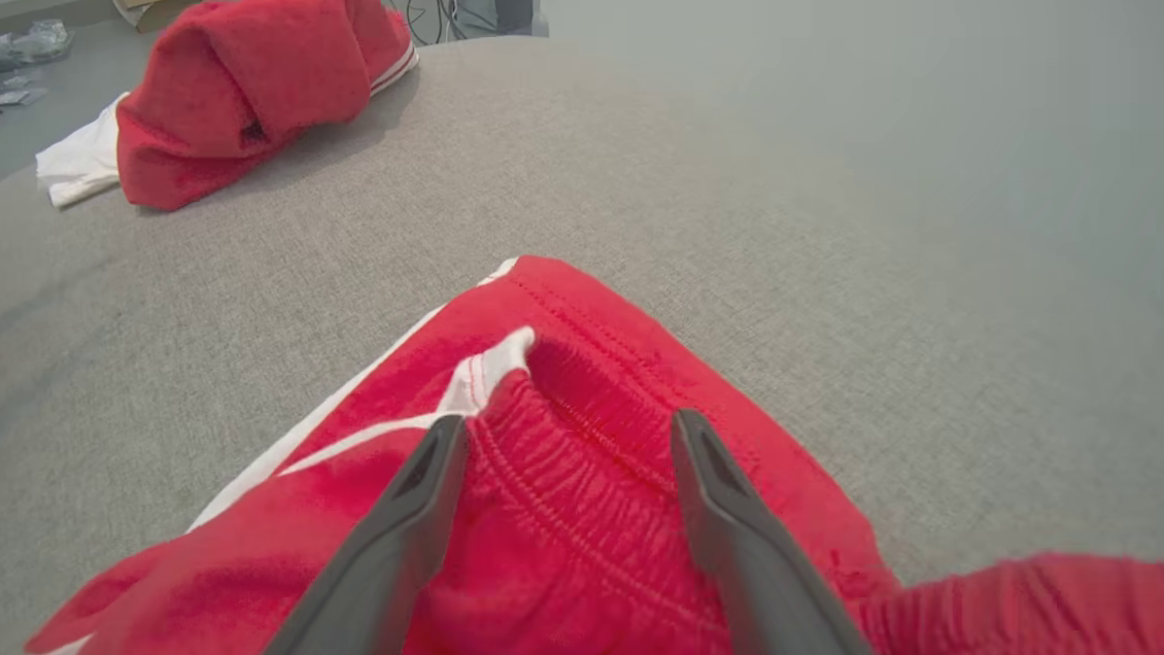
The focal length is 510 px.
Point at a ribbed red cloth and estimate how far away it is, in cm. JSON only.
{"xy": [271, 62], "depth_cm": 21.8}
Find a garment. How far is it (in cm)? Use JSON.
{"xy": [569, 613], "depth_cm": 9.8}
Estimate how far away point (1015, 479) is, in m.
0.141
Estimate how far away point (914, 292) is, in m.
0.197
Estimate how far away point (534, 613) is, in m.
0.098
